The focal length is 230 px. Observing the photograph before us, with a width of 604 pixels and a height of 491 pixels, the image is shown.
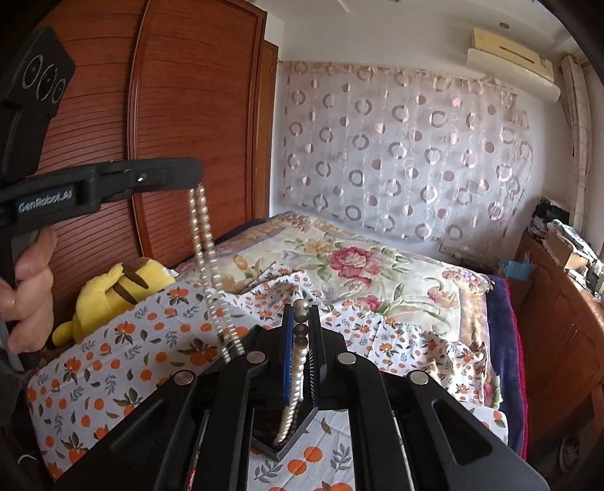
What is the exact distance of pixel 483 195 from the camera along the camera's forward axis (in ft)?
4.626

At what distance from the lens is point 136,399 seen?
21.4cm

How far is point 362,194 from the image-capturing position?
6.452ft

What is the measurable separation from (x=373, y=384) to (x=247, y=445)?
4.4 centimetres

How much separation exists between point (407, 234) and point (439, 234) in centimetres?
30.1

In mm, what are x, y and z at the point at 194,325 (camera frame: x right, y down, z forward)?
(-183, 122, 358)

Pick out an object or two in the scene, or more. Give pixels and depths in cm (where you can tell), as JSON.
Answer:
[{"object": "pearl necklace", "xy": [204, 241]}, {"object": "black jewelry tray", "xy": [292, 440], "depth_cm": 18.1}, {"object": "wooden wardrobe", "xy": [181, 125], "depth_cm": 78.7}, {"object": "orange-print cloth", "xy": [125, 362], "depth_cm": 26.0}, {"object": "yellow plush toy", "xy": [113, 291], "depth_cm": 49.7}]

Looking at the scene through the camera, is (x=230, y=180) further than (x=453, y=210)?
No

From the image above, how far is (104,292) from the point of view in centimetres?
45.3

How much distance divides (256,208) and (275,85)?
1.453 m

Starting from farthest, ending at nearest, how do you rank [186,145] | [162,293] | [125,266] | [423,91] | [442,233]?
[442,233], [423,91], [186,145], [125,266], [162,293]

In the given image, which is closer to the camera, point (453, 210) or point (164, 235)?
point (164, 235)

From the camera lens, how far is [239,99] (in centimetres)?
100.9

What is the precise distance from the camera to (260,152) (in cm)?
207.9

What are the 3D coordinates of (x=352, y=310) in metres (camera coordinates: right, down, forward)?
(0.183, 0.199, 0.804)

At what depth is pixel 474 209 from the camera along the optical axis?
58.92 inches

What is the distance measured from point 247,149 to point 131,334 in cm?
115.8

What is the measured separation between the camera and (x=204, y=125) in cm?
89.3
